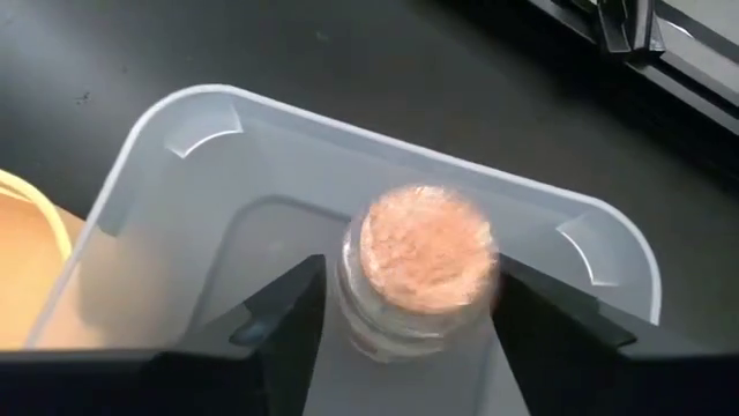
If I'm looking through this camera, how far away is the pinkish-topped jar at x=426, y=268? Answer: 9.3 centimeters
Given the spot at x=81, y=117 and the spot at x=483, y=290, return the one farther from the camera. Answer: the spot at x=81, y=117
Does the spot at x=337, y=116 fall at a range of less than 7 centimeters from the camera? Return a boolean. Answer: false
